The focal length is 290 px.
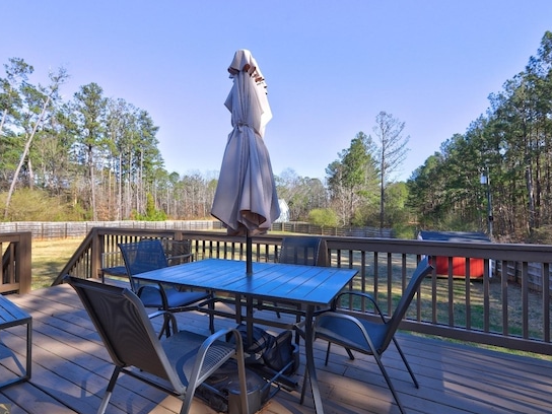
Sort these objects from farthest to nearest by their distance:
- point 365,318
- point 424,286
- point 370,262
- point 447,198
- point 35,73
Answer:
point 447,198
point 35,73
point 370,262
point 424,286
point 365,318

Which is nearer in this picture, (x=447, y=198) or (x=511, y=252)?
(x=511, y=252)

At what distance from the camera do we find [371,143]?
2383 centimetres

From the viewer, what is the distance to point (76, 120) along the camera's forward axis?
2270 cm

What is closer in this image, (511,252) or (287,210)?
(511,252)

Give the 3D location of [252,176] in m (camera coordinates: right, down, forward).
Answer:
(-0.18, -0.22, 2.15)

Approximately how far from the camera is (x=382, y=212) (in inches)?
838

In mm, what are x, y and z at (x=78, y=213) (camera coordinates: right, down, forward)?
(-14963, 507, 22076)

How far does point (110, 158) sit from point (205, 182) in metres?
11.2

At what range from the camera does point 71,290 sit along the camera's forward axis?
448cm

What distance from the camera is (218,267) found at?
266 cm

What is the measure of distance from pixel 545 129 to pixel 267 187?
20162mm

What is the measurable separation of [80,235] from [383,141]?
20856 mm

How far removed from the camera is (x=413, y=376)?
79.8 inches

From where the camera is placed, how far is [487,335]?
8.50 ft

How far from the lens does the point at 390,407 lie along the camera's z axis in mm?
1808

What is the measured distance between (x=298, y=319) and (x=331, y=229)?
65.5 ft

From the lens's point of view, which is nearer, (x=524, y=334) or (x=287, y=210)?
(x=524, y=334)

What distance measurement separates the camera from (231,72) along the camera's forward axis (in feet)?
7.46

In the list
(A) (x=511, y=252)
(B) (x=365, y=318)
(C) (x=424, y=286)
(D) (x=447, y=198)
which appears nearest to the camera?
(A) (x=511, y=252)

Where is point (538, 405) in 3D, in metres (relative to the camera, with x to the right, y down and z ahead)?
(1.64, 1.24, 1.87)

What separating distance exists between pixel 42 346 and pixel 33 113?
24.4 meters

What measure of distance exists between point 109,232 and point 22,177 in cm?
2350
